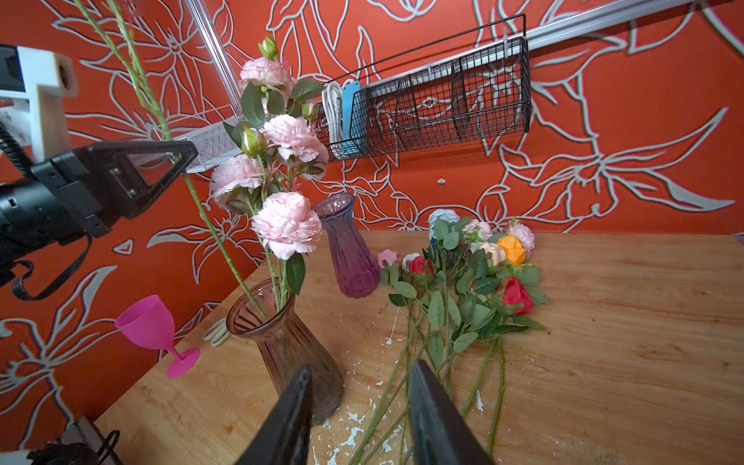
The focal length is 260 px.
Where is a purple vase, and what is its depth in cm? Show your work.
Position in the image: (355, 265)
Edge pixels: (331, 195), (365, 295)
Span in pixels = sqrt((365 - 331)^2 + (295 - 195)^2) = 106 px
Actual span ≈ 23.4 cm
Distance from the camera = focal length * actual span / span in pixels = 260 * 23.4 / 106 = 57.4 cm
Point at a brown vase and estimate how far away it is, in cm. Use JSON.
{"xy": [288, 344], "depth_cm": 36.4}
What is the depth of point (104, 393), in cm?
61.4
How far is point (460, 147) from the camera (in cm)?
64.0
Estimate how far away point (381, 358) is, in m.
0.48
